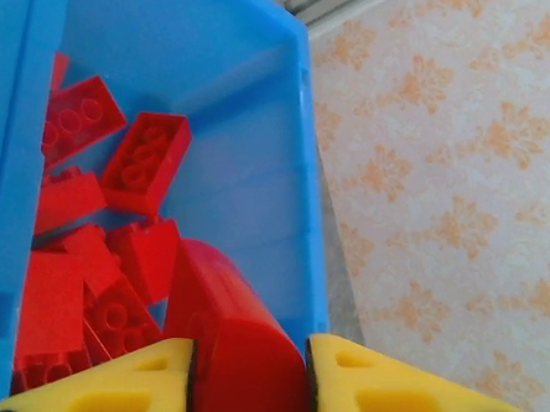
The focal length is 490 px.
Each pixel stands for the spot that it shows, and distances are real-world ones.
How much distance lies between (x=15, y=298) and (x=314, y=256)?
14.2 centimetres

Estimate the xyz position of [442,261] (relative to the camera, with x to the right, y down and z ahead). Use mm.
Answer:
(158, 52, 475)

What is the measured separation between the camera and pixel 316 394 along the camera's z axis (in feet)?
0.251

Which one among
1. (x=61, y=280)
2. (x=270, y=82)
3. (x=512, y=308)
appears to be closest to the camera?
(x=61, y=280)

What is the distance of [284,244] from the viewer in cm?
24.7

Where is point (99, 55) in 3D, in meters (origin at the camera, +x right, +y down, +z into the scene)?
(-0.097, -0.083, 0.259)

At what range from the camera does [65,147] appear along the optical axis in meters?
0.240

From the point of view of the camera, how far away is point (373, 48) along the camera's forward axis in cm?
50.9

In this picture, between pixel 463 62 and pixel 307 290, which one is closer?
pixel 307 290

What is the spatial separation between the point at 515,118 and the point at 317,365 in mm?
418

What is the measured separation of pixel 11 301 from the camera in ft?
0.402

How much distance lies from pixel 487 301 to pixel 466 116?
168 millimetres

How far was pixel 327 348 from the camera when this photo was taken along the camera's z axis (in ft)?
0.282

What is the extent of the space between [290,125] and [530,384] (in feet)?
1.094

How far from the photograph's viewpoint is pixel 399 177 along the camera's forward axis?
498 millimetres

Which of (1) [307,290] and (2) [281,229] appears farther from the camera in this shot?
(2) [281,229]

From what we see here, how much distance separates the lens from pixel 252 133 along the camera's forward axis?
10.92 inches
